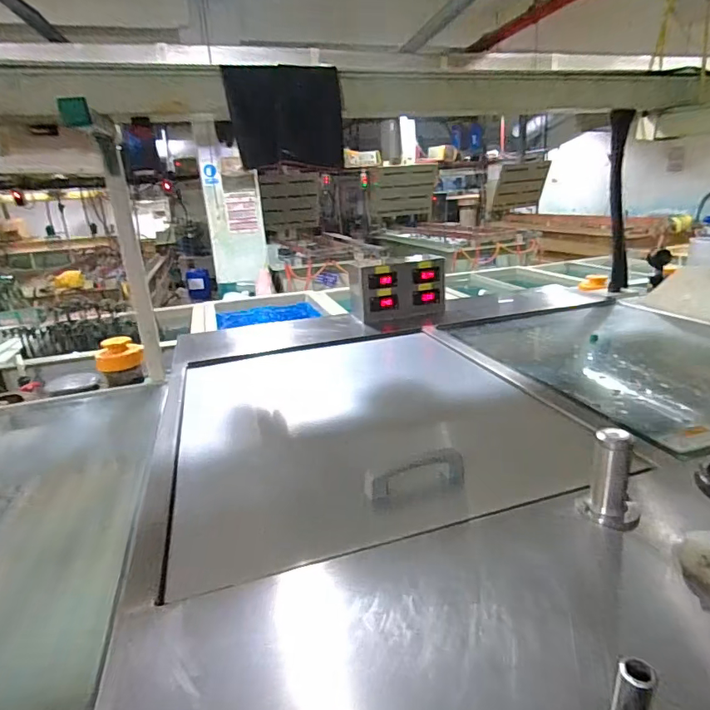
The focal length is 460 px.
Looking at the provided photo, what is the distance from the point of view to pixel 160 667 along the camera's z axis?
0.412 m

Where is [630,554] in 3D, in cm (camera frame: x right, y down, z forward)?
(31.0, 22.5, 51.9)

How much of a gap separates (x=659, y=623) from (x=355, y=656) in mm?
281

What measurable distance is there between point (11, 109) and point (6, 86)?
5.6 centimetres

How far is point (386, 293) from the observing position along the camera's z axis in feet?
5.064

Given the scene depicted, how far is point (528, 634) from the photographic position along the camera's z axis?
16.70 inches

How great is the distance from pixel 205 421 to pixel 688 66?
199.0 cm

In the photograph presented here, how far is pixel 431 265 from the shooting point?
1557 mm

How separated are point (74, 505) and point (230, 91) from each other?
1038 mm

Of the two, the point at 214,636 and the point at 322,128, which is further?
the point at 322,128

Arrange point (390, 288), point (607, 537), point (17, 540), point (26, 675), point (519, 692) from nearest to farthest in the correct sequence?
point (519, 692)
point (607, 537)
point (26, 675)
point (17, 540)
point (390, 288)

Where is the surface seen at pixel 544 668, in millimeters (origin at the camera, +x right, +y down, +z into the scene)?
(162, 266, 393)

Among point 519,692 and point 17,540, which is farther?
point 17,540

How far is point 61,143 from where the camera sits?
1.245 meters

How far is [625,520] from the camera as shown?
1.866ft

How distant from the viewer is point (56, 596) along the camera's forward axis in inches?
28.31

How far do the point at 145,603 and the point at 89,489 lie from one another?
68.5 centimetres

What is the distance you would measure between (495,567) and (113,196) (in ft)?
3.968

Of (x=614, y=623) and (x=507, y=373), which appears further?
(x=507, y=373)

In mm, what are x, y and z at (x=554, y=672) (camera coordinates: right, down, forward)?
(167, 266, 388)

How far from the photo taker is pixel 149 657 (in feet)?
1.388

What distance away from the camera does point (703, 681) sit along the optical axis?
14.71 inches

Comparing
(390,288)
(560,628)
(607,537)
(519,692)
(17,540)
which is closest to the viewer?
(519,692)
